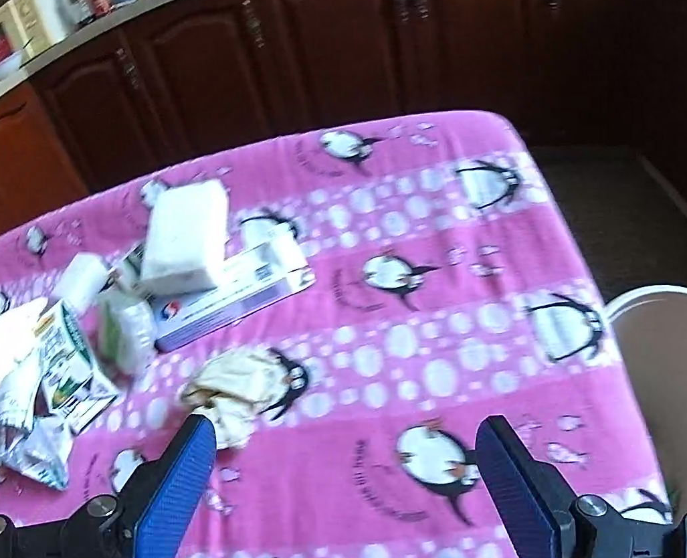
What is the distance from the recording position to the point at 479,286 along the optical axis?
27.4 cm

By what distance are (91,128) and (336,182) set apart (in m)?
1.227

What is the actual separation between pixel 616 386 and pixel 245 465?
0.738 ft

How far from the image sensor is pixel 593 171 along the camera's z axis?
48.54 inches

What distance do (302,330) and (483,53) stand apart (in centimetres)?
112.1

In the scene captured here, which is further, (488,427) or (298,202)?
(298,202)

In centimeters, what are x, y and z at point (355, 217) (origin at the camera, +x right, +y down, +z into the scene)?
(1.0, -5.1, 34.3)

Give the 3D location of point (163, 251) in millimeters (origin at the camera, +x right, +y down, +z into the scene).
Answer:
(-135, -22, 291)

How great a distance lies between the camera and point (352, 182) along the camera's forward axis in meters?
0.355

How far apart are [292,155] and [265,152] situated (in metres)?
0.028

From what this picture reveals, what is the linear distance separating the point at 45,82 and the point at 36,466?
1353 millimetres

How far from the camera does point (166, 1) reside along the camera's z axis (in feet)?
2.906

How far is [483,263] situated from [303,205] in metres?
0.162

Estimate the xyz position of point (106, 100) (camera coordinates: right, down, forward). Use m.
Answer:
(-0.749, -0.591, 1.077)

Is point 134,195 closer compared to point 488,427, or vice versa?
point 488,427

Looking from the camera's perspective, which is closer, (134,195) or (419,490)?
(419,490)

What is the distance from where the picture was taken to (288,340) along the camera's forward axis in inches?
10.88

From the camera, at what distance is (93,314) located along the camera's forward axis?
1.128 feet

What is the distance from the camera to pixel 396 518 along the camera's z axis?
180mm

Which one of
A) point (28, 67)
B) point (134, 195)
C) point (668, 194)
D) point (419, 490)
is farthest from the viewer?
point (668, 194)

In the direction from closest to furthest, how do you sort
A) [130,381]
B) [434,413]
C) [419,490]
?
1. [419,490]
2. [434,413]
3. [130,381]

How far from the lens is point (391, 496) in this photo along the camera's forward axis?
0.189 meters

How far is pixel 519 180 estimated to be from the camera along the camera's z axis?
32.1cm
